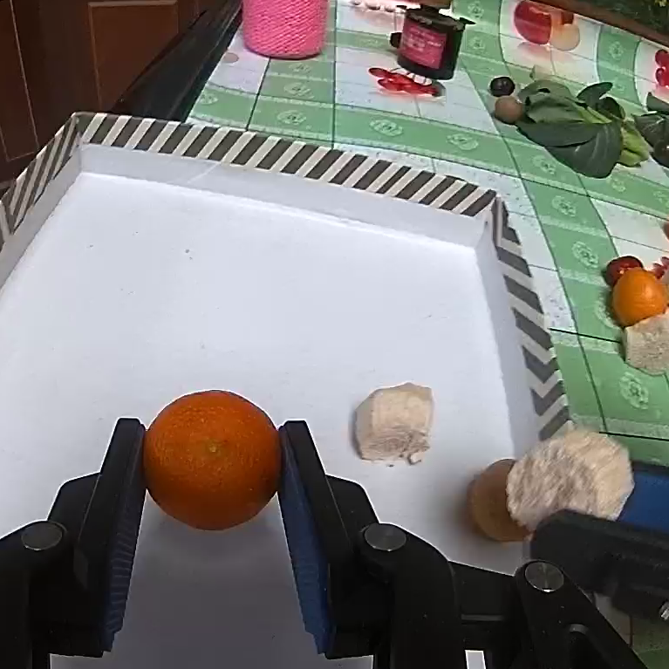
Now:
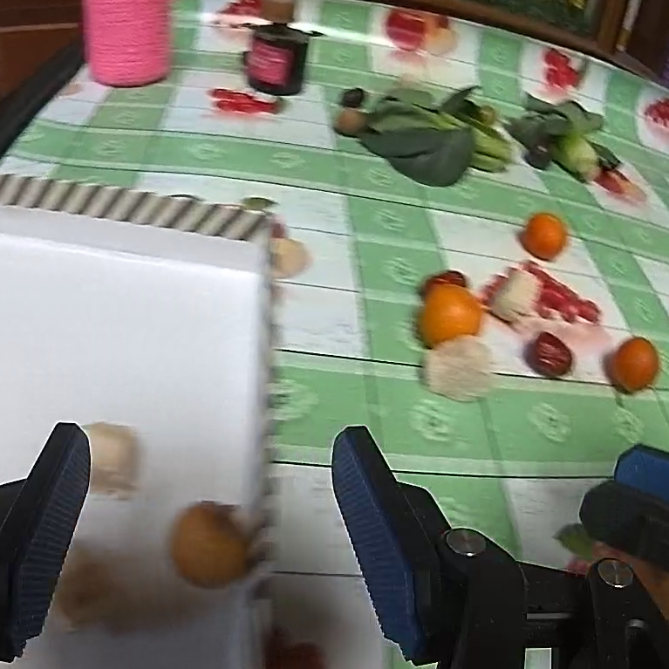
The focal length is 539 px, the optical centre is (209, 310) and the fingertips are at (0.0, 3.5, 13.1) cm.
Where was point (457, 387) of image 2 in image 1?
[651, 361]
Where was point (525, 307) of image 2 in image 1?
out of view
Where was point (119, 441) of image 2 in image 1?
[425, 402]
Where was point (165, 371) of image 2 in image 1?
[422, 338]
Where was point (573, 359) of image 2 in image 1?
out of view
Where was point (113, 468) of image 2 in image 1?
[423, 430]
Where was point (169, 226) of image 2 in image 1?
[399, 196]
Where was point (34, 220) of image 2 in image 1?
[258, 181]
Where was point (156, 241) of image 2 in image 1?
[384, 210]
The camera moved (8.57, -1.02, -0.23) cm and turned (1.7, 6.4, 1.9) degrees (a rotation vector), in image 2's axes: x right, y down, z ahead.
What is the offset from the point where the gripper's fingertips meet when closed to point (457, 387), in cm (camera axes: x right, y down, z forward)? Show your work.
In image 1: (651, 361)
Lens distortion: too large to triangulate
Depth ≈ 22.7 cm
Right of the camera ≈ 11.4 cm
Down from the camera ≈ 3.5 cm
Offset = (right, down, depth) - fingertips = (11.4, 3.5, 22.7) - (0.0, 3.5, 13.1) = (11.4, 0.0, 9.6) cm
Between the fingers? no
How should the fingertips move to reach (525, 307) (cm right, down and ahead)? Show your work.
In image 1: out of view, so can't triangulate
Depth ≈ 25.6 cm
Right of the camera ≈ 17.1 cm
Down from the camera ≈ -0.2 cm
Offset = (right, down, depth) - fingertips = (17.1, -0.2, 25.6) - (0.0, 3.5, 13.1) = (17.1, -3.7, 12.5) cm
Between the fingers? no
